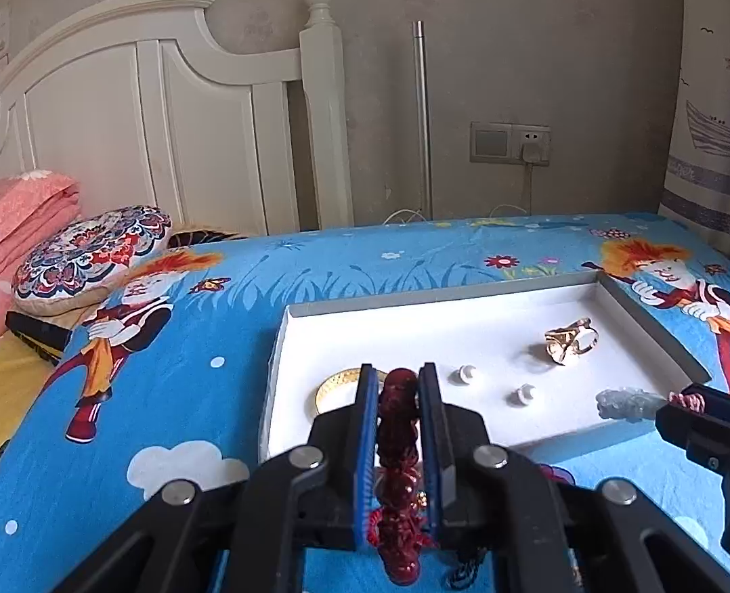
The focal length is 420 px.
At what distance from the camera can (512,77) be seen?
2.437 feet

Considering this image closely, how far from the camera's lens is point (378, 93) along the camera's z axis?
0.816 m

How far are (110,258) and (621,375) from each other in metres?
0.737

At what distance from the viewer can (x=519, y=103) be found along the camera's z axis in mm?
766

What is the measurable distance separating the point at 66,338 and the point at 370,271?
529mm

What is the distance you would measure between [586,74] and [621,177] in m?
0.247

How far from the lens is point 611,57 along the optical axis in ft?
2.188

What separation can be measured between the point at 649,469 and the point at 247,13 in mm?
1045

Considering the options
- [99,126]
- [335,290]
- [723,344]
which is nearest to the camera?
[723,344]

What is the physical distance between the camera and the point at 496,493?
64 millimetres

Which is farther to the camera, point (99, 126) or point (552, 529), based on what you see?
point (99, 126)

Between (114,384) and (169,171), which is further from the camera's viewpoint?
(169,171)

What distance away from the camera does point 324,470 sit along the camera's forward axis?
0.237 feet

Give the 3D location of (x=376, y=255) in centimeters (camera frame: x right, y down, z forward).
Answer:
(1.4, -4.9, 49.6)

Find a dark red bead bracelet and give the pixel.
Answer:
(399, 466)

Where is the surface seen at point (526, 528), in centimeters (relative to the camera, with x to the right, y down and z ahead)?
(2.4, 3.6, 5.3)

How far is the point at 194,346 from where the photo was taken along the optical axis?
14.14 inches

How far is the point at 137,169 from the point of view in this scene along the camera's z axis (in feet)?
3.124
